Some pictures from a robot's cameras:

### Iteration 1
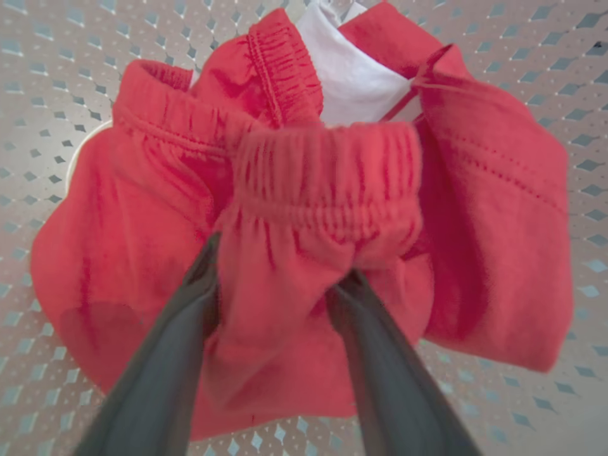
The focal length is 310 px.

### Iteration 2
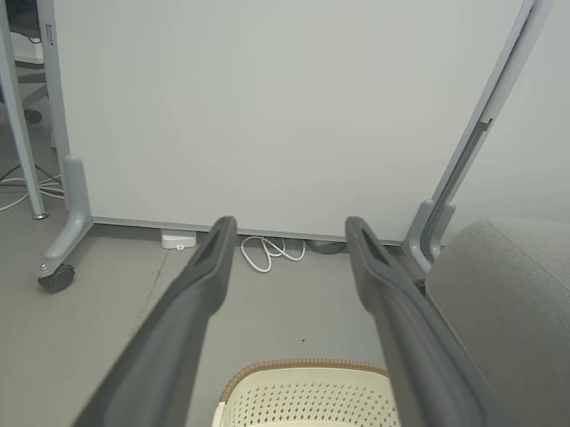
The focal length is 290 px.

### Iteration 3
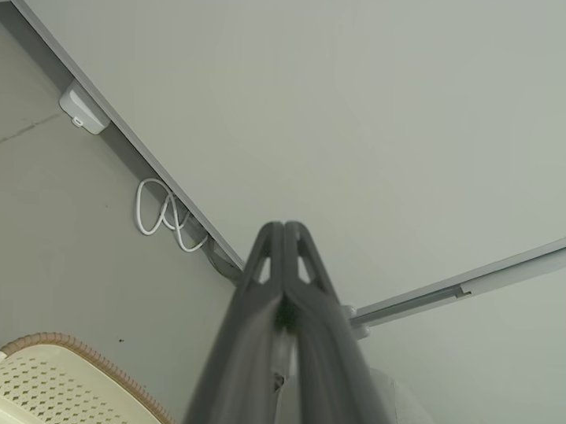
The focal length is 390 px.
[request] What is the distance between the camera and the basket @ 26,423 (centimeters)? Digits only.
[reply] 45.9
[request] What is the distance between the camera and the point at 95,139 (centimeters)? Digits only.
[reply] 76.8
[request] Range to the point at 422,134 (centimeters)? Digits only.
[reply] 69.2
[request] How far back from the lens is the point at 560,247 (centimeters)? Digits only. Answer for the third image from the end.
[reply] 8.7
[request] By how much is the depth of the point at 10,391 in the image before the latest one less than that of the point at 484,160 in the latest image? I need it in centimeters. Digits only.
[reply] 23.4
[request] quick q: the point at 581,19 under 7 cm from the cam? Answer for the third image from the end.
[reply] no
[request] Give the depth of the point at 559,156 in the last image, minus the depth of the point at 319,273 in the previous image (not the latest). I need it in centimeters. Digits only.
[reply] -16.0
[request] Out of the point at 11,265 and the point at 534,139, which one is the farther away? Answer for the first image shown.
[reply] point at 11,265
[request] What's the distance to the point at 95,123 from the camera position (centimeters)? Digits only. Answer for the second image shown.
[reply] 64.2
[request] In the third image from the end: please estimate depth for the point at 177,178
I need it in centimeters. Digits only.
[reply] 11.4
